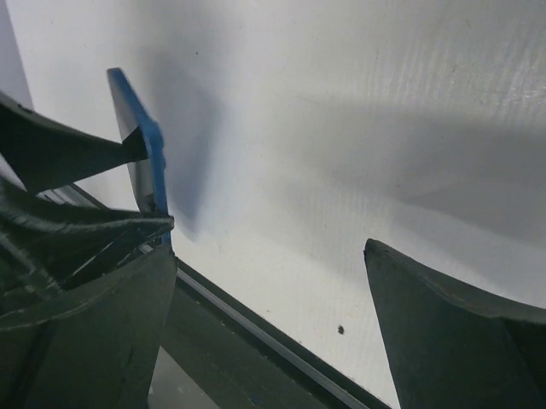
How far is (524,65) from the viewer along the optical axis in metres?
0.11

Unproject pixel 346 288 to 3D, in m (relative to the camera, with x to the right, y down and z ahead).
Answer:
(0.043, 0.047, 0.198)

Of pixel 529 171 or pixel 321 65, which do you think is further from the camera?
pixel 321 65

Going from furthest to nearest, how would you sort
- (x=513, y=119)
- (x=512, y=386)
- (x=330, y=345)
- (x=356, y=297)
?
1. (x=330, y=345)
2. (x=356, y=297)
3. (x=513, y=119)
4. (x=512, y=386)

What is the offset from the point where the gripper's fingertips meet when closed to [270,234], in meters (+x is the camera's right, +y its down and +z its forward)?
(-0.001, 0.000, 0.081)

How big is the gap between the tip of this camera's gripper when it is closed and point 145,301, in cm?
5.8

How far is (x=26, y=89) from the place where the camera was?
584 millimetres

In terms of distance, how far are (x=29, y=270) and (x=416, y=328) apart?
185 millimetres

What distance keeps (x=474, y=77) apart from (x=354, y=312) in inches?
5.40

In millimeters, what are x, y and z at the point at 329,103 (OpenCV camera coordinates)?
(28, -54, 169)

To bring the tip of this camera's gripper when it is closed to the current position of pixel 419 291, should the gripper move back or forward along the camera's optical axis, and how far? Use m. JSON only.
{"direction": "back", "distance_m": 0.056}

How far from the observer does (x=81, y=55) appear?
357 millimetres

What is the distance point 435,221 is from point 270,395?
0.22 m

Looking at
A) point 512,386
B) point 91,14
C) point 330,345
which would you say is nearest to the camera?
point 512,386

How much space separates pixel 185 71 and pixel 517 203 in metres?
0.22

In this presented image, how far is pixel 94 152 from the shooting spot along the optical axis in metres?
0.24

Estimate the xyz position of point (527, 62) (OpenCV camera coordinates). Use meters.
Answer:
(0.086, -0.050, 0.112)

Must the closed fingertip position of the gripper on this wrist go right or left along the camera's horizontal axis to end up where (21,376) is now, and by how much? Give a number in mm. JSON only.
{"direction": "left", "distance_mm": 44}

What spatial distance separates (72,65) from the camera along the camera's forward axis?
0.38 metres

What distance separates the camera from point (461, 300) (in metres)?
0.08

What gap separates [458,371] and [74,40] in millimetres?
443

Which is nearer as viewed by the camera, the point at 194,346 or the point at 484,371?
the point at 484,371

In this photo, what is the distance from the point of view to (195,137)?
25.7 cm

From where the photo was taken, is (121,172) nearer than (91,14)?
No

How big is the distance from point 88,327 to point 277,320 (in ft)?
0.63

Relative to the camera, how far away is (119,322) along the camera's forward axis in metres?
0.09

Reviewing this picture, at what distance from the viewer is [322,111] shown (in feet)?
0.57
